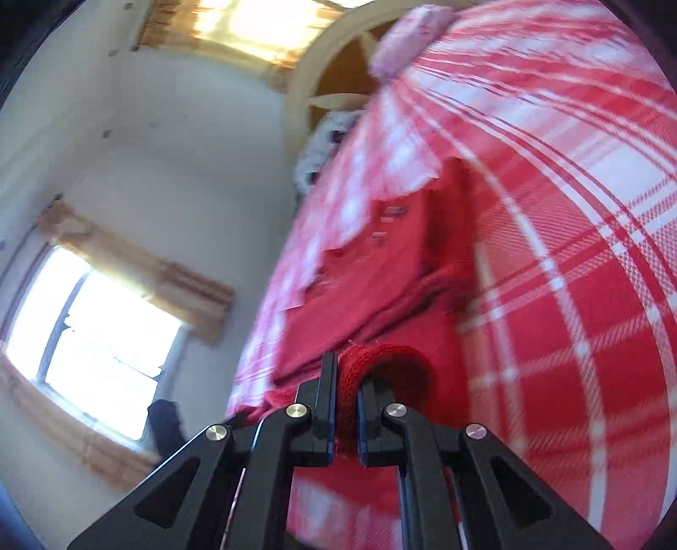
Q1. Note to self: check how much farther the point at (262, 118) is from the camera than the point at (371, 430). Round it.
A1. Roughly 150 centimetres.

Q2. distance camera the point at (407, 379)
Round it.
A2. Roughly 12 centimetres.

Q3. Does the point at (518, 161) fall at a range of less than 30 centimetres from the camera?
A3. Yes.

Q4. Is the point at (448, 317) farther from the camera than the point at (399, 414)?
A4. Yes.

